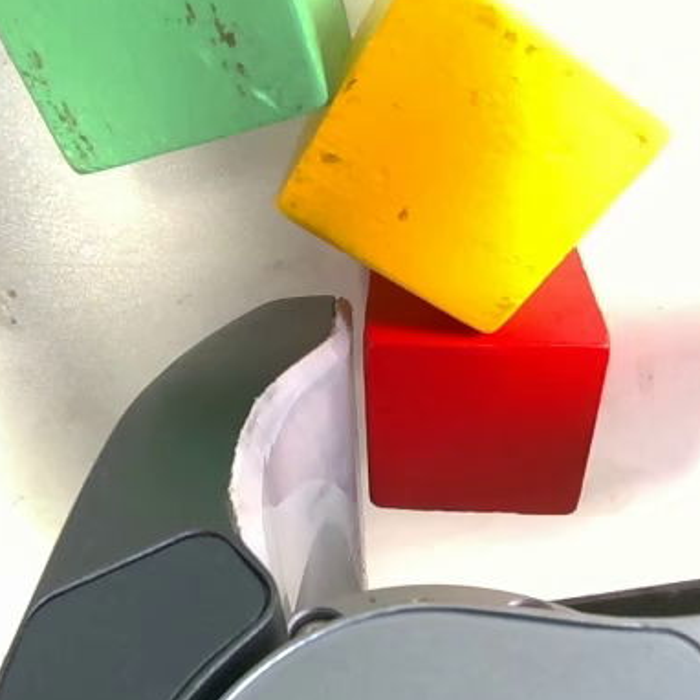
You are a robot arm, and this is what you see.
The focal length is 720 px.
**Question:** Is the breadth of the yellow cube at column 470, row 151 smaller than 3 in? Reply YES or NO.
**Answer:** YES

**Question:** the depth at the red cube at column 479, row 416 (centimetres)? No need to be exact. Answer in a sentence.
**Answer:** Measured from the camera, the red cube at column 479, row 416 is 12 cm away.

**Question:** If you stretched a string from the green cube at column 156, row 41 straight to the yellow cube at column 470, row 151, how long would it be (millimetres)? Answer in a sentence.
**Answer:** The vector from the green cube at column 156, row 41 to the yellow cube at column 470, row 151 has a length of 43 mm.

